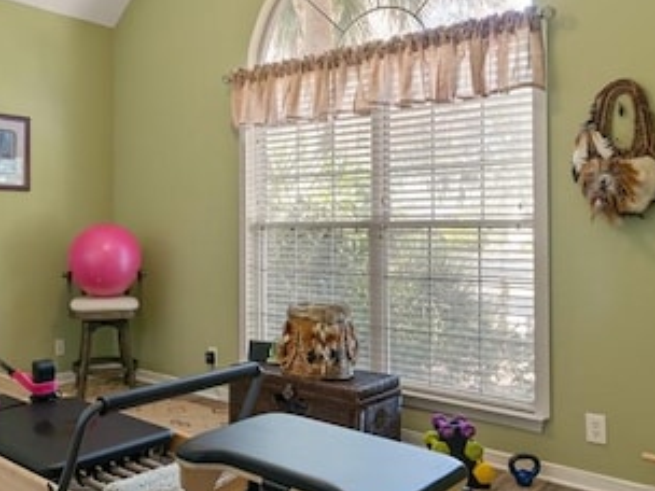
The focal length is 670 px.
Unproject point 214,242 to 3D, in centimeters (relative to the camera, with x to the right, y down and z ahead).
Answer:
(-80, -2, 456)

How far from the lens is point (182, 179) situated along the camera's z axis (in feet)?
15.6

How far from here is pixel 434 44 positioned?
3.52 meters

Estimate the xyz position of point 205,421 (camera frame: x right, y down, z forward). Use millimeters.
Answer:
(-769, 1094, 4086)

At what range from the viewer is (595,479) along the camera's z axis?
3198 millimetres

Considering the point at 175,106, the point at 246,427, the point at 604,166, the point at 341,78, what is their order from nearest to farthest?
the point at 246,427
the point at 604,166
the point at 341,78
the point at 175,106

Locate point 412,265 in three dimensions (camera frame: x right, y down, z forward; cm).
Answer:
(44, 11, 373)

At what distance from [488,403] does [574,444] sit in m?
0.41

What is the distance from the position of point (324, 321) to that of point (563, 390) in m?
1.16

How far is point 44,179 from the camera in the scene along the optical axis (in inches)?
188

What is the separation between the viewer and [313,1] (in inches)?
163

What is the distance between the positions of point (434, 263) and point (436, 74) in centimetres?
98

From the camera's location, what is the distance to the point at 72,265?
4.40 metres

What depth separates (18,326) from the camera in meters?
4.60

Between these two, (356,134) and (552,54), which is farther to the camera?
(356,134)

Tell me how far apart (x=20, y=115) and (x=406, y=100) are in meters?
2.83

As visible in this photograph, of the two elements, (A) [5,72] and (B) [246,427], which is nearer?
(B) [246,427]

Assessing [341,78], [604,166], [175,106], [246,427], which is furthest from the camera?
[175,106]

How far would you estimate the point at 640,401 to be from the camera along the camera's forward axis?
10.2 feet

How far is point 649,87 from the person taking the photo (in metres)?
3.06

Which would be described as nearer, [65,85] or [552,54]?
[552,54]

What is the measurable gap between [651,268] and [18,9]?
429cm

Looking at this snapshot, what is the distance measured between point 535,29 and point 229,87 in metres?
2.00
